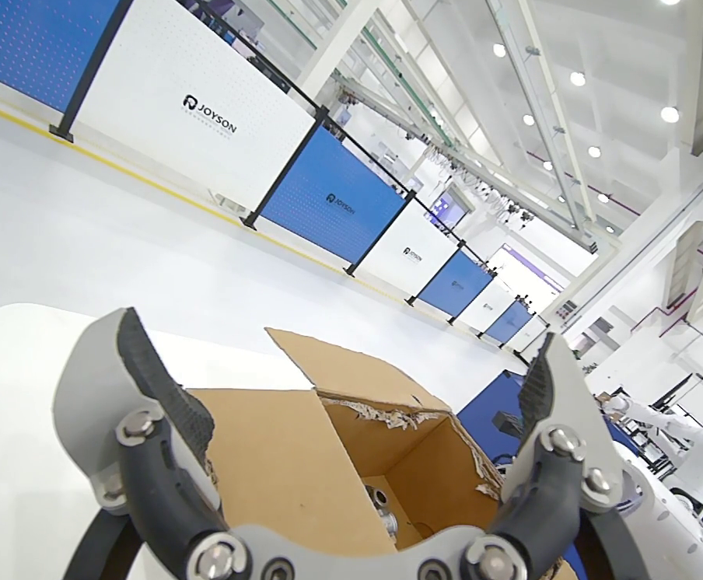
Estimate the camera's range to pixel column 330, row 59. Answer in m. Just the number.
2.97
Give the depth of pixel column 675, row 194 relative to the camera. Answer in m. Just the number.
6.38
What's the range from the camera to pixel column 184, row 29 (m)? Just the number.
2.27
